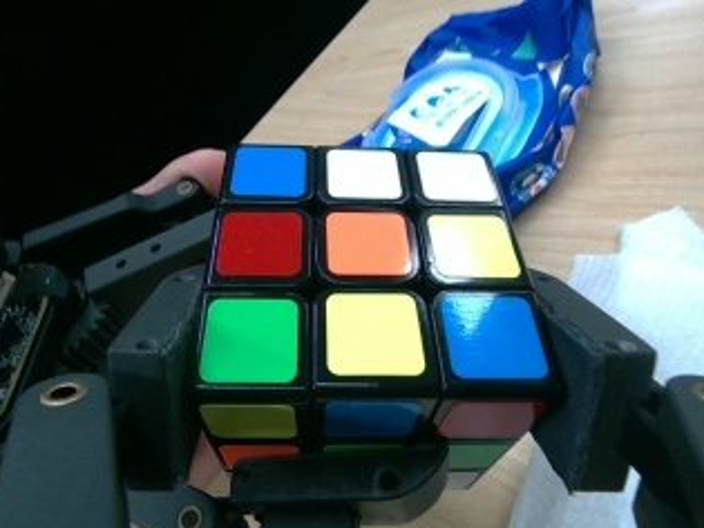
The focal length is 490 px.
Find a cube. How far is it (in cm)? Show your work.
Location: (369, 249)
Edges: (204, 301), (538, 325)
Size in the image = √((538 - 204)² + (325 - 301)²) = 335 px
Physical size ≈ 5.3 cm
Distance from the camera = focal length · physical size / size in the image = 490 · 5.3 / 335 = 7.8 cm
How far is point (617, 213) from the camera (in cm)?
20.4
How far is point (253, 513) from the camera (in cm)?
8.8
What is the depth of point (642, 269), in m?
0.183
